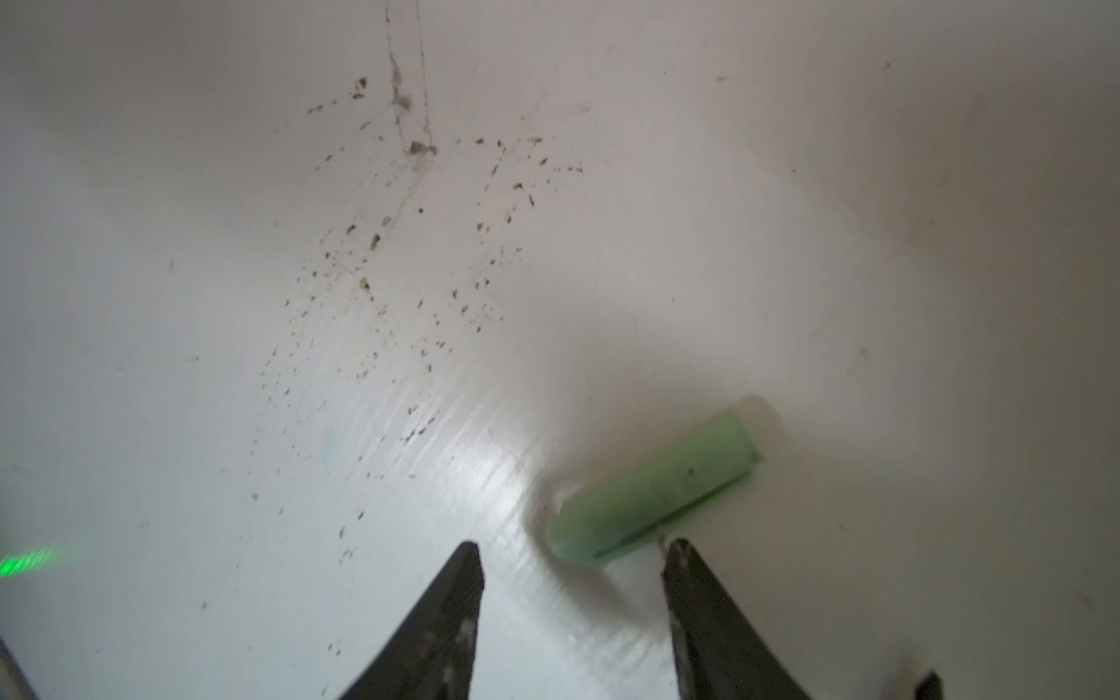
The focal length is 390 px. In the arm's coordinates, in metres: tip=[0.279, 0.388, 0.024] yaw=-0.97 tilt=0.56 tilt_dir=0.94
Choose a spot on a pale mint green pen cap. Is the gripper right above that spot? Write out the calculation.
Pale mint green pen cap: at (657, 490)
Where the gripper would land: (579, 541)
Error right in the image ~ 0.021 m
Error up in the image ~ 0.015 m
Image right, in the arm's axes = (cos(yaw), sin(yaw)) = (cos(-0.97), sin(-0.97)) = (0.565, -0.825)
Image up, in the arm's axes = (-sin(yaw), cos(yaw)) = (0.825, 0.565)
Move = error right * image right + error up * image up = 0.021 * (0.565, -0.825) + 0.015 * (0.825, 0.565) = (0.024, -0.009) m
Target = tip + move = (0.279, 0.388) + (0.024, -0.009) = (0.303, 0.379) m
Distance to move = sqrt(0.024**2 + (-0.009)**2) = 0.026 m
Lined up (within 0.02 m)? 0.026 >= 0.02, so no
